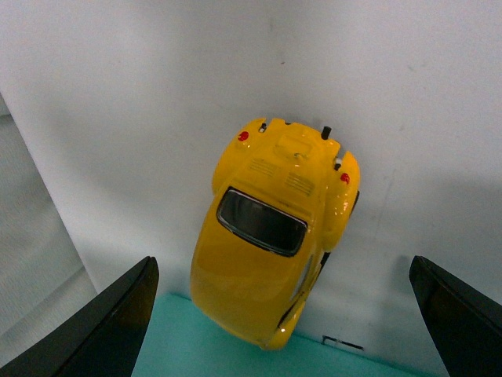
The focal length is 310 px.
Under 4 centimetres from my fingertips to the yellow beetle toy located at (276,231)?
yes
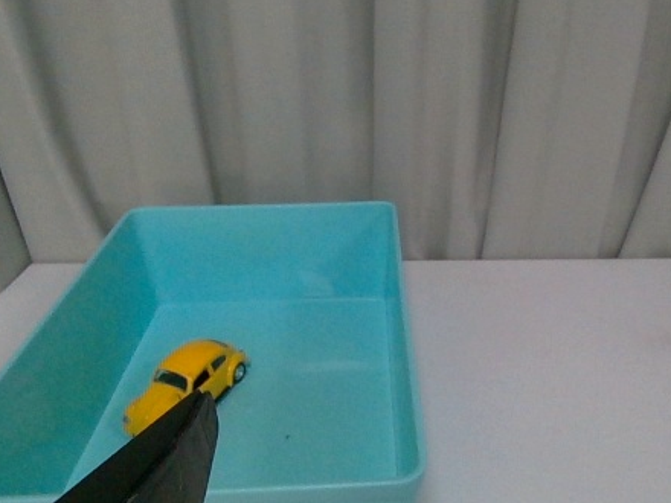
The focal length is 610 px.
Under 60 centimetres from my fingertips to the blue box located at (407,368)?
yes
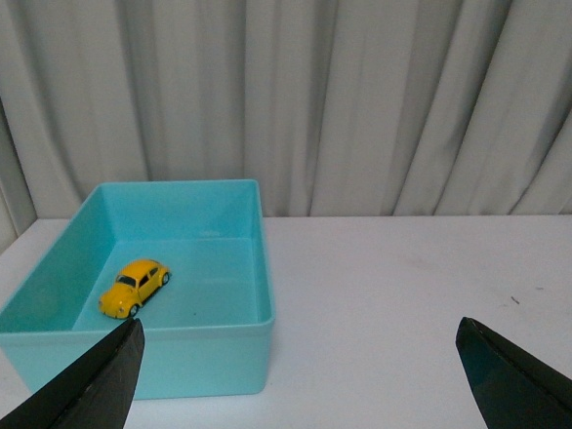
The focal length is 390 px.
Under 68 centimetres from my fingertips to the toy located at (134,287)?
yes
